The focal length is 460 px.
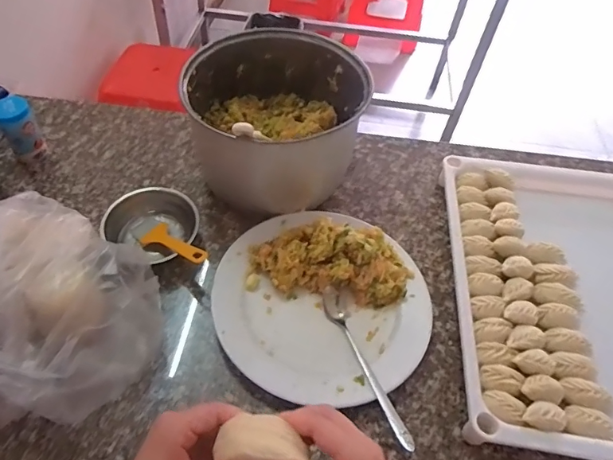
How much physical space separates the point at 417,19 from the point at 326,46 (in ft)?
5.520

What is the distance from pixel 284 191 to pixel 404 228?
177 millimetres

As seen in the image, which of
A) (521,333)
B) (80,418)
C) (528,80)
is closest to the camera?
(80,418)

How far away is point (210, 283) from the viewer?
549 mm

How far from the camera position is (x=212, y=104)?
2.157ft

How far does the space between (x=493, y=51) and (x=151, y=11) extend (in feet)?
5.568

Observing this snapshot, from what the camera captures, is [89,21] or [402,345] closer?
[402,345]

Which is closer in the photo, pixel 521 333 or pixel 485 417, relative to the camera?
pixel 485 417

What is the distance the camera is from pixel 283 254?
0.536 metres

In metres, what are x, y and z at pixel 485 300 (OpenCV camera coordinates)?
(0.197, 0.078, 0.534)

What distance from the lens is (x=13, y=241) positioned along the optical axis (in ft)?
1.553

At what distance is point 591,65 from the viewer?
232.6 centimetres

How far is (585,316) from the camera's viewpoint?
2.046 ft

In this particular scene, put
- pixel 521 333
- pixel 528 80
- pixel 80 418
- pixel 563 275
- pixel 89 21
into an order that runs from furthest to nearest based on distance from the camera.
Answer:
pixel 528 80
pixel 89 21
pixel 563 275
pixel 521 333
pixel 80 418

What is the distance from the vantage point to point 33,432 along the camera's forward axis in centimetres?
44.3

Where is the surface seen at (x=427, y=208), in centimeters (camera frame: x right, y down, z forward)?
(16.8, -3.0, 66.4)

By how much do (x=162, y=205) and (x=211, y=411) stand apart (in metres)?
0.336

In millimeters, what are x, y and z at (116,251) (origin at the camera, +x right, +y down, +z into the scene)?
(-209, 23, 484)

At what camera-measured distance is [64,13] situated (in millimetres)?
1109

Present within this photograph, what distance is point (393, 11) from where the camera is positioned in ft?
7.939

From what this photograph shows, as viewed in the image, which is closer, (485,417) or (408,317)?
(485,417)

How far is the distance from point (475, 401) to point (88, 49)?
4.218 ft

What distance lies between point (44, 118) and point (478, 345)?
723mm
